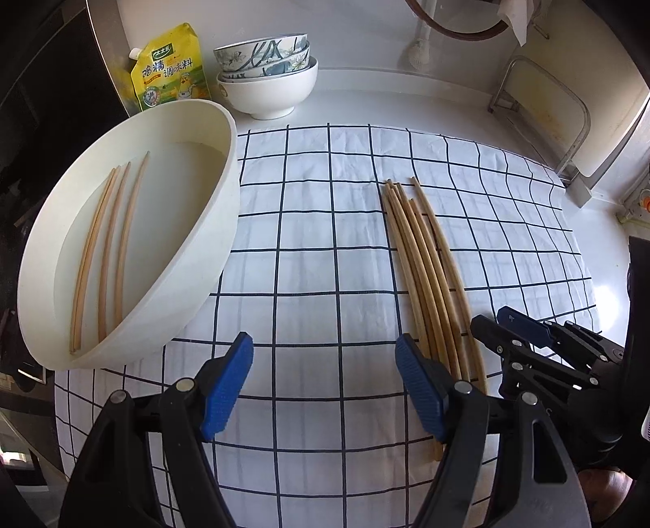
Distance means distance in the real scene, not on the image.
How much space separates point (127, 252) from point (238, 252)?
0.111 metres

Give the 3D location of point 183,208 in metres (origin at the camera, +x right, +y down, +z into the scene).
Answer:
(-0.127, -0.058, 0.194)

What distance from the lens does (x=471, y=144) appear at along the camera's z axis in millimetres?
244

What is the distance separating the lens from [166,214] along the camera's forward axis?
0.628 ft

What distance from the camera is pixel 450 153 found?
247mm

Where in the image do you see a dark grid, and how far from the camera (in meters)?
(325, 244), 0.207 meters

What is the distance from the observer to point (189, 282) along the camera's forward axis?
13.1 cm

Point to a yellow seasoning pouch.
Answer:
(171, 69)

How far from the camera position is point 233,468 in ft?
0.426

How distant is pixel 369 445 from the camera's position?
0.464ft

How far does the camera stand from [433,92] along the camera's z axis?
0.344m

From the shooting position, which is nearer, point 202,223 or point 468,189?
point 202,223

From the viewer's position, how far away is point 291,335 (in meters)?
0.175

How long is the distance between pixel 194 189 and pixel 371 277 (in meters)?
0.180

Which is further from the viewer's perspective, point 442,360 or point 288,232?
point 288,232

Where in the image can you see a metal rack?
(588, 122)

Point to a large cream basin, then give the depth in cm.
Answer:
(219,228), 14.6 cm

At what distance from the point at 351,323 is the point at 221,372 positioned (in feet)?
0.367

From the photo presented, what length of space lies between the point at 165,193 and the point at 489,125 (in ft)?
1.718

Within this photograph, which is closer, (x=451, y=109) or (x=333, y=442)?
(x=333, y=442)

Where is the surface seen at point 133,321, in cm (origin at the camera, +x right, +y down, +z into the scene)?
(-9.7, 2.5, 9.7)
